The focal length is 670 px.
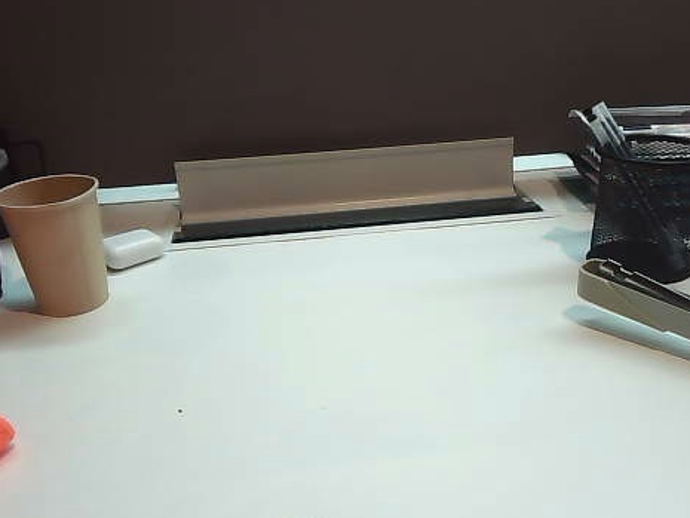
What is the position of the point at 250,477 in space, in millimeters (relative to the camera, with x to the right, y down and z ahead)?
(-50, 114, 351)

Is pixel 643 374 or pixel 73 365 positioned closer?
pixel 643 374

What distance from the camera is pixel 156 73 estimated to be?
2.333 feet

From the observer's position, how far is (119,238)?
620 mm

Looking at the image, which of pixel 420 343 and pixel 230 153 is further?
pixel 230 153

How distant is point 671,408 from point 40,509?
34.5cm

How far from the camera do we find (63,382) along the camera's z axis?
445 millimetres

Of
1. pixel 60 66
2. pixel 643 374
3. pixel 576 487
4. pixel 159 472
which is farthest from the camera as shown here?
pixel 60 66

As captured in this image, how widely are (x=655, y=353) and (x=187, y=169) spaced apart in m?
0.494

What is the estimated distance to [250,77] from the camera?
28.48 inches

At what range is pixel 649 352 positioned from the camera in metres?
0.437

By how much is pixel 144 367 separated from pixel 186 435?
3.47 inches

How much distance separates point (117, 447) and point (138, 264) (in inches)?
10.35

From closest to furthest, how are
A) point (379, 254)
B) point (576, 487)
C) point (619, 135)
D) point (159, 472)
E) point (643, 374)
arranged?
point (576, 487), point (159, 472), point (643, 374), point (619, 135), point (379, 254)

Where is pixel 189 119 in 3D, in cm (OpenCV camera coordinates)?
(-16.7, -15.0, 73.6)

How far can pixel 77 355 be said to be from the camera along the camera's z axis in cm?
47.7

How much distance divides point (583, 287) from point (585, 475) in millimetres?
155

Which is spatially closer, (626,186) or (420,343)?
(420,343)

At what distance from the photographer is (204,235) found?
0.676m

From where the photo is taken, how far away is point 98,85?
0.710 meters

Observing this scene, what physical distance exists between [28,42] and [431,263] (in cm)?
45.5

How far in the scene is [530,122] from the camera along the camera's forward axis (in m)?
0.779

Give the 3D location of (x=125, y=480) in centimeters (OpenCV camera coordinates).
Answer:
(-11.5, 11.6, 35.6)
